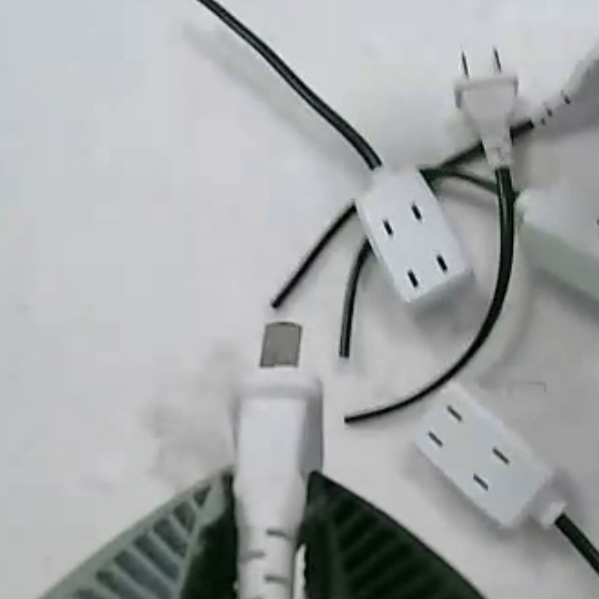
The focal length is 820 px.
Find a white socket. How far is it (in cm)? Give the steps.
Location: (488, 454)
Opposite edges: (430, 408), (551, 524)
Size in the image = sqrt((551 - 430)^2 + (524 - 408)^2) = 168 px
Actual size ≈ 6.0 cm
Depth = focal length * actual size / size in the image = 820 * 6.0 / 168 = 29.3 cm
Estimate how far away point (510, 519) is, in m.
0.297
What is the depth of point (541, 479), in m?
0.295
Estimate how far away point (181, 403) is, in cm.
36.4
